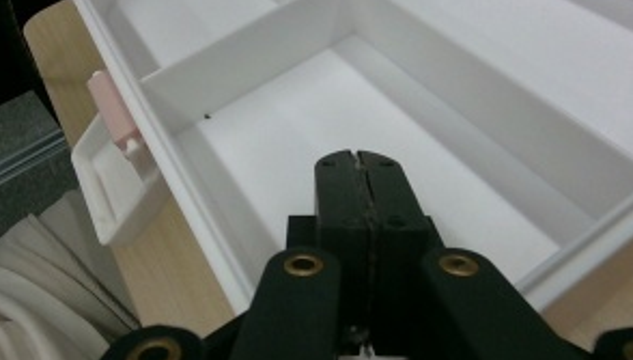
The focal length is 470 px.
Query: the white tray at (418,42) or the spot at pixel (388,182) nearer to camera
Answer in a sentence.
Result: Out of the white tray at (418,42) and the spot at pixel (388,182), closest to the camera is the spot at pixel (388,182).
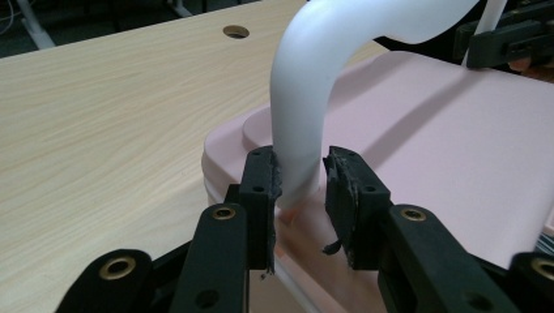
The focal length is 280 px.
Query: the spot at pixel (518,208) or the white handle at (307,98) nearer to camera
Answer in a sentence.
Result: Out of the spot at pixel (518,208) and the white handle at (307,98), closest to the camera is the white handle at (307,98).
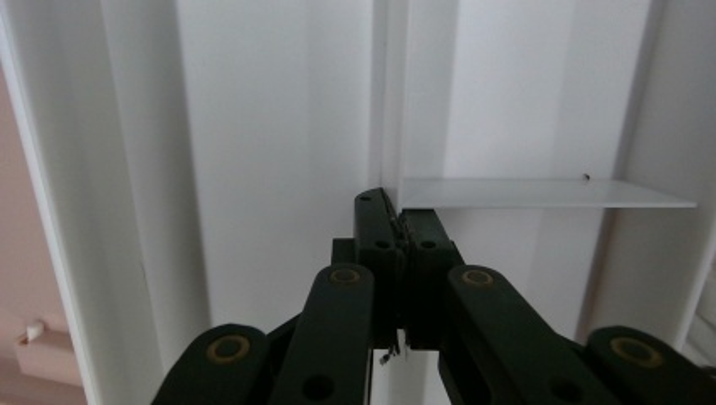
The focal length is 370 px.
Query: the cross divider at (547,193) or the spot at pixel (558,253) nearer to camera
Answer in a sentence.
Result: Out of the cross divider at (547,193) and the spot at pixel (558,253), closest to the camera is the cross divider at (547,193).
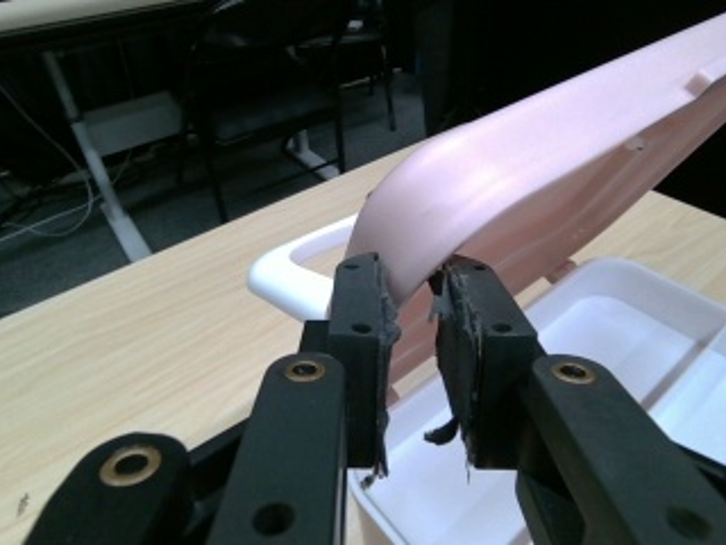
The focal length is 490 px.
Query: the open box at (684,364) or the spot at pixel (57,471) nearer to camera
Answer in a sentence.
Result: Out of the open box at (684,364) and the spot at pixel (57,471), closest to the camera is the open box at (684,364).
